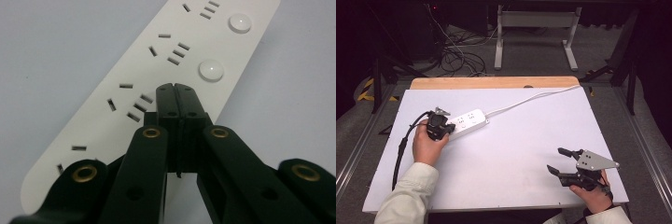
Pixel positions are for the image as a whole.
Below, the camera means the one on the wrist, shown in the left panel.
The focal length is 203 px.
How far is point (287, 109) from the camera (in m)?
0.149
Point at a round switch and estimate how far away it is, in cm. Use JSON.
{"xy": [211, 70], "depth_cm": 12.5}
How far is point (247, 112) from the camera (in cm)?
14.8
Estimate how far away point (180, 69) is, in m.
0.127
